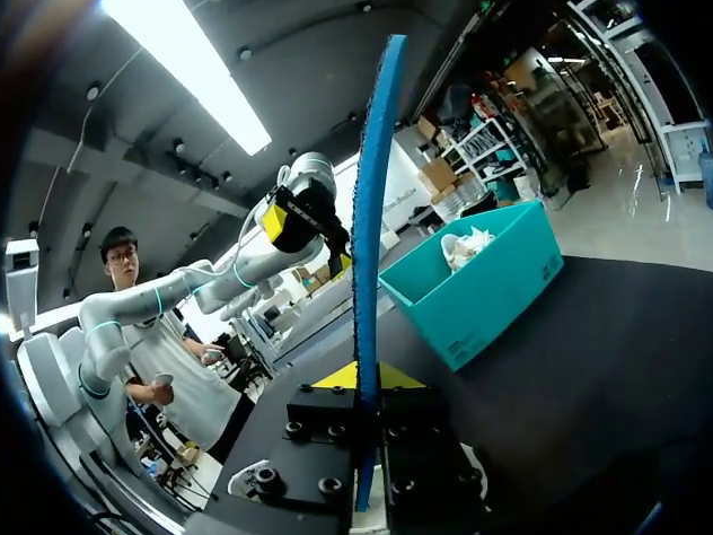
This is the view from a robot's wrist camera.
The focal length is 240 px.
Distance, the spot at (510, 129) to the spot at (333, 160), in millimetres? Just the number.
3494
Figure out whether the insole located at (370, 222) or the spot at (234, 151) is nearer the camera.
insole located at (370, 222)
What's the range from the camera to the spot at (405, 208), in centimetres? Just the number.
446.0
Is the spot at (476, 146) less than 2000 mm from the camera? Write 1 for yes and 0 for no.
0
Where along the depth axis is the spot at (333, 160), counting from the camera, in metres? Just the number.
4.607
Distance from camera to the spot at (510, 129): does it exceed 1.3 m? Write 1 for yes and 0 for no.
1
